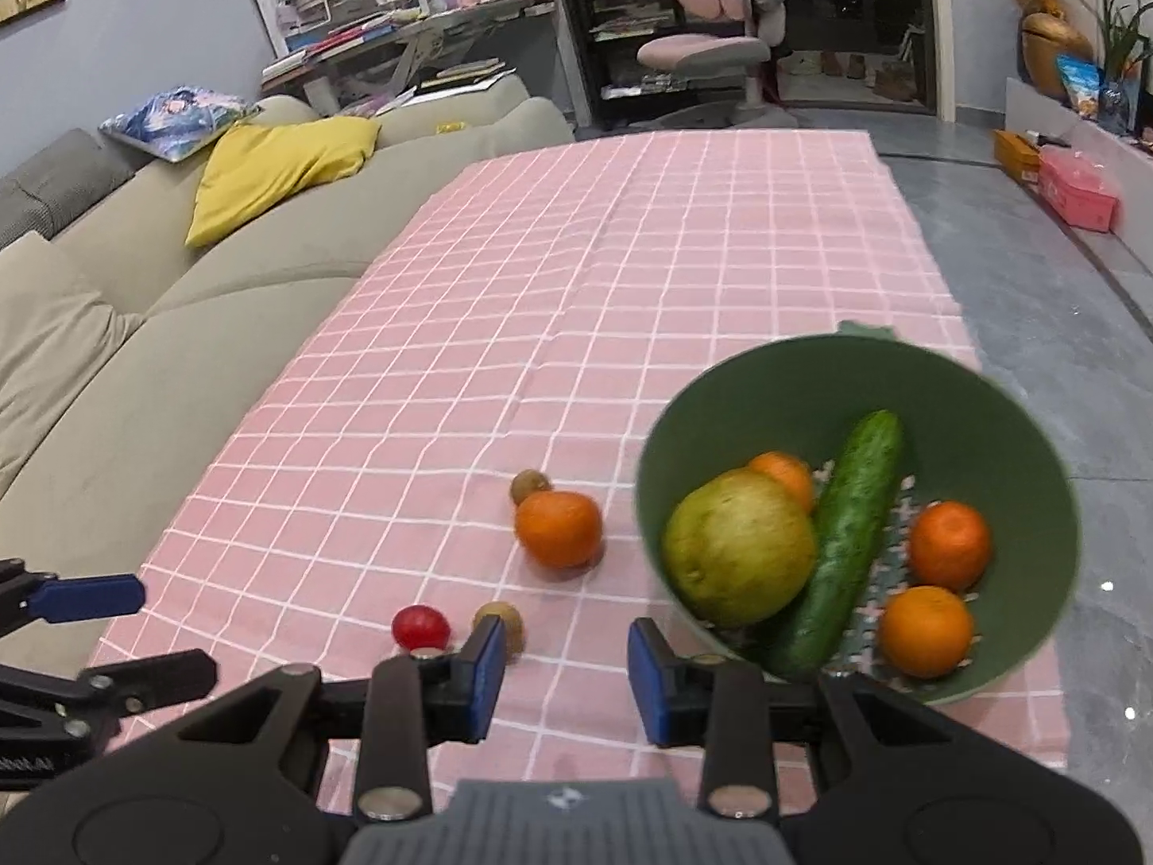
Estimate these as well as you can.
Is a left pan the correct fix for the green bowl at pixel (1037, 463) being off-centre?
A: yes
B: no

B

Would a gripper entering from the right border of the photo reach the cucumber sooner than one entering from the left border?
A: yes
B: no

A

